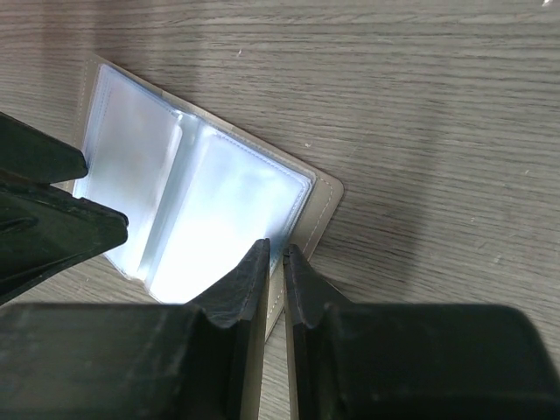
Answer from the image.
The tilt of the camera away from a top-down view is 26 deg.
